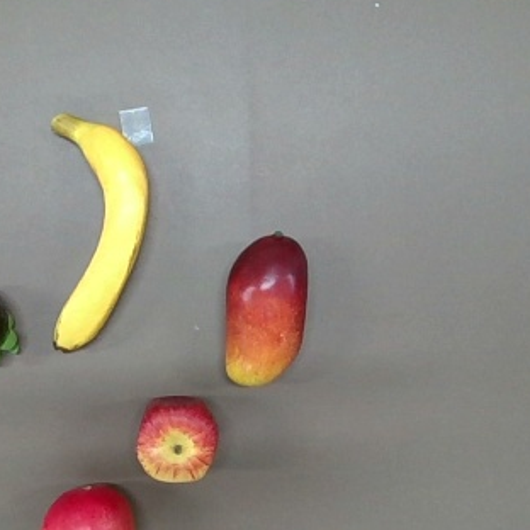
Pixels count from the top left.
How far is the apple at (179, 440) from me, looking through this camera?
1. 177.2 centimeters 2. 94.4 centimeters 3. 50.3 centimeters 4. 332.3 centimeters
3
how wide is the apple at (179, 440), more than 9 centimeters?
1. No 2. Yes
1
